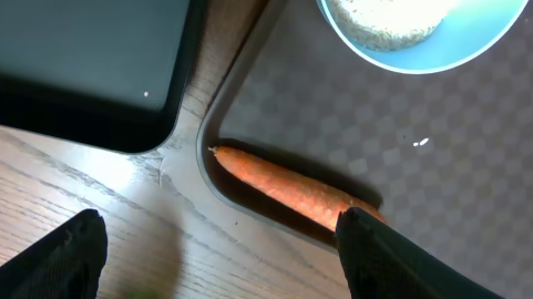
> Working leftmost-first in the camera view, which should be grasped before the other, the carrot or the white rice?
the carrot
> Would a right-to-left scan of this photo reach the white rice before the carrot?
yes
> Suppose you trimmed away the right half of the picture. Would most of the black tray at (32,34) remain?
yes
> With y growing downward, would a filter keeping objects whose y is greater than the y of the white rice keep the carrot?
yes
